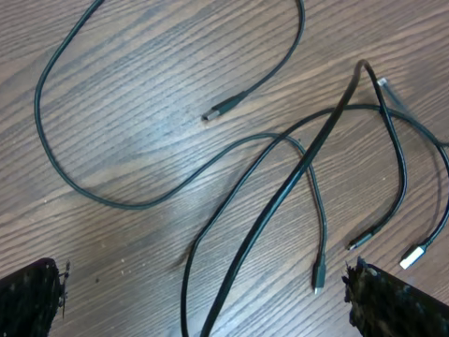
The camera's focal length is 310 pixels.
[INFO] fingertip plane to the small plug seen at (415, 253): 18.6 cm
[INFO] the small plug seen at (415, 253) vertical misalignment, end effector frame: down 15.6 cm
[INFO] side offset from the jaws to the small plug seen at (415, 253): right 22.6 cm
